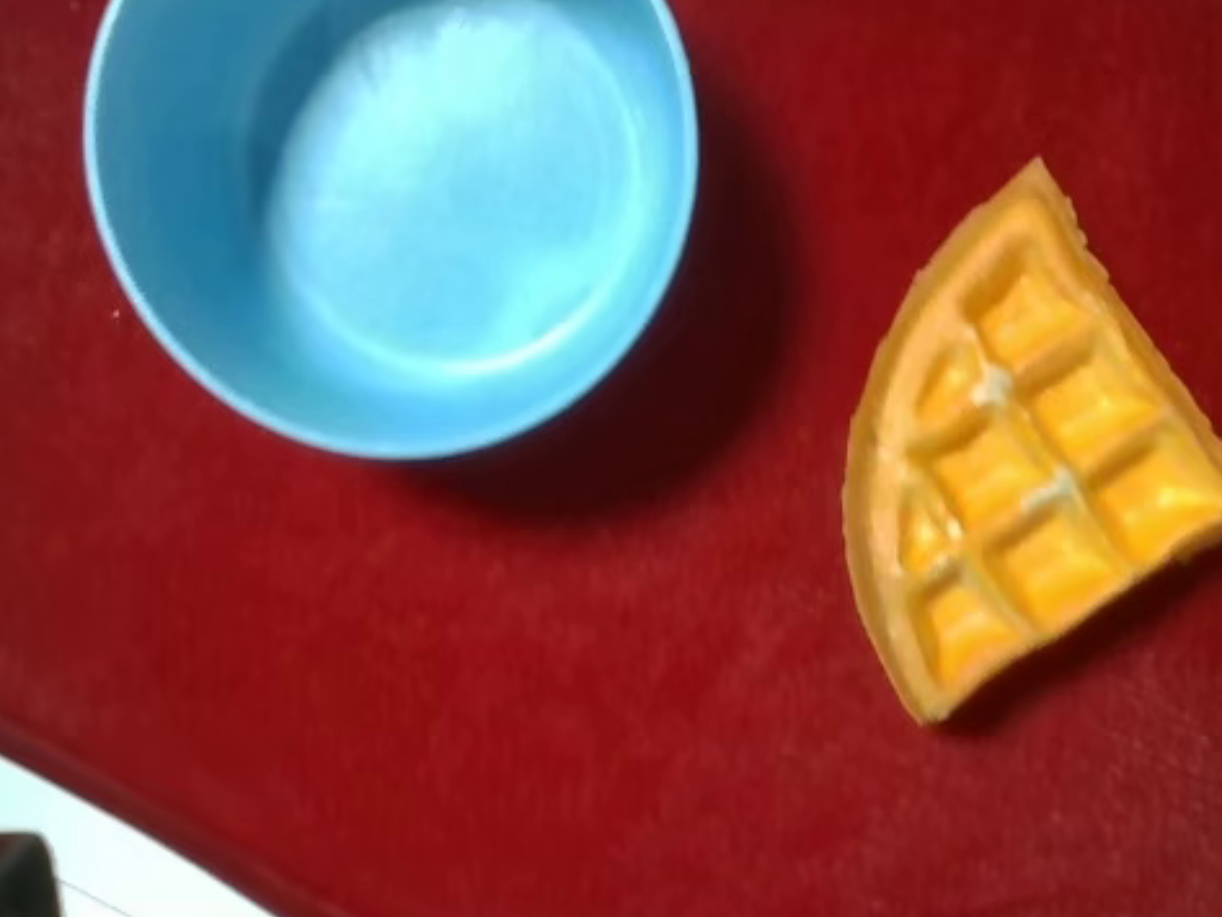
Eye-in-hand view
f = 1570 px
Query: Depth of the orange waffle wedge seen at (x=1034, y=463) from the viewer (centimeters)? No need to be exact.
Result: 31 cm
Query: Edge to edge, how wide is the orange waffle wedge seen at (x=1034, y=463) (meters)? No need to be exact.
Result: 0.07 m
